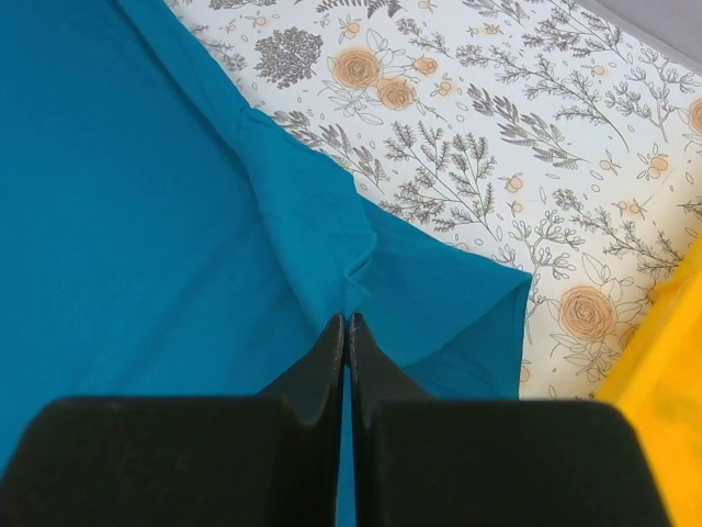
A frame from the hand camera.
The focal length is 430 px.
[INFO] range to point (x=544, y=381): 286 millimetres
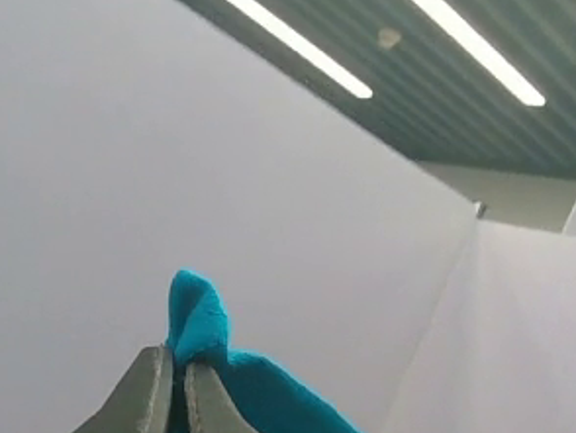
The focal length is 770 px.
[INFO] range to point (x=42, y=53): 761 millimetres
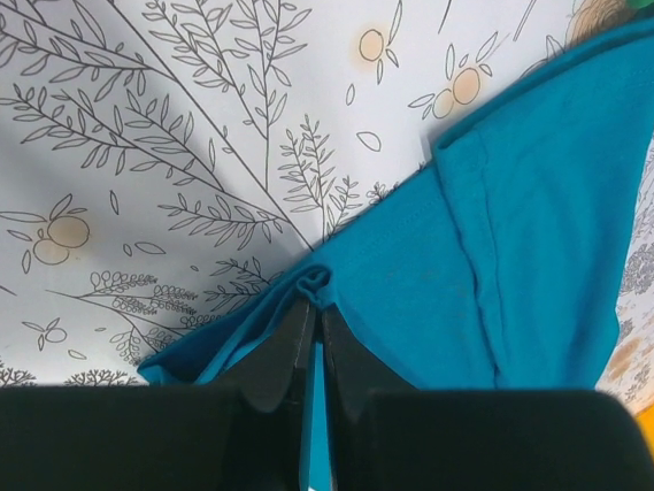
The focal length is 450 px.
[INFO] range to point (x=609, y=105): 182 millimetres
